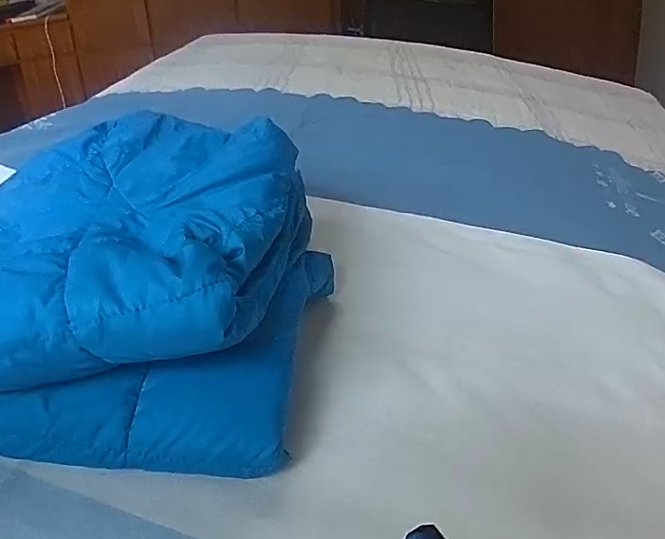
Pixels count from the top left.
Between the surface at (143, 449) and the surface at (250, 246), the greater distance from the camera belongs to the surface at (250, 246).
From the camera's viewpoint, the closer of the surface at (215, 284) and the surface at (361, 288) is the surface at (215, 284).
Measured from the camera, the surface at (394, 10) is 1.869 m away.
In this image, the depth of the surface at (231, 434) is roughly 0.259 m.
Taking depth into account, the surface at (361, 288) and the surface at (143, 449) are 0.213 m apart.
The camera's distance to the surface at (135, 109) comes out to 0.747 m.
